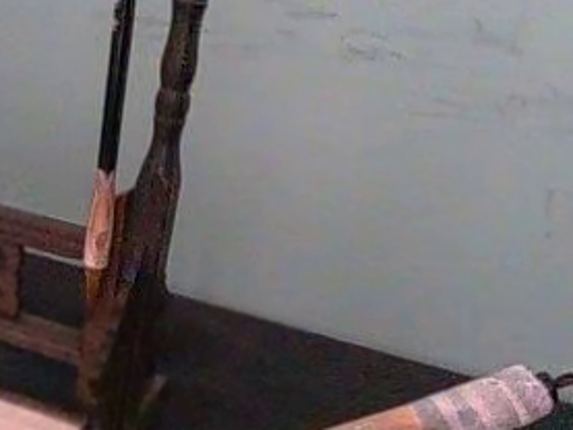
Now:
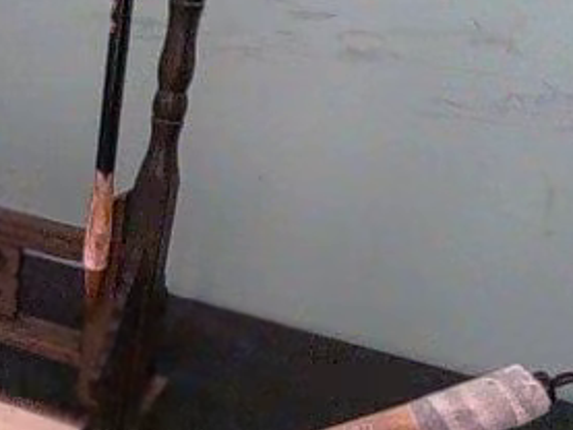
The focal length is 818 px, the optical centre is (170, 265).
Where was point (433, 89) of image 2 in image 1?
[435, 90]
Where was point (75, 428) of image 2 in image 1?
[75, 427]
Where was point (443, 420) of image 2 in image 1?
[446, 420]
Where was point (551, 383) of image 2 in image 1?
[553, 384]
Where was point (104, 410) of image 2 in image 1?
[103, 409]
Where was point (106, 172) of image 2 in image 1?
[108, 170]
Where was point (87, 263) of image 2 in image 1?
[88, 262]
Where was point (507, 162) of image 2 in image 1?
[509, 163]
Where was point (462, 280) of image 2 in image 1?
[462, 280]
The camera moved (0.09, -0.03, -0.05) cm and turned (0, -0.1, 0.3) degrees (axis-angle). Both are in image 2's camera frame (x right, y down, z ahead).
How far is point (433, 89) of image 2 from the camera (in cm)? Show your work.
Same point in image 1: (435, 90)
Lens distortion: small
With the camera's turn undone = (435, 90) rotated by (0, 0.1, -0.3) degrees = (436, 89)
Shift in x = 436 − 433 = 3 px, too small to triangulate
Depth ≈ 42.1 cm
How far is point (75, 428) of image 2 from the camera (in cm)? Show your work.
Same point in image 1: (75, 427)
Lens distortion: small
With the camera's turn undone = (75, 427) rotated by (0, 0.1, -0.3) degrees = (77, 427)
Shift in x = 77 − 75 = 2 px, too small to triangulate
Depth ≈ 37.6 cm
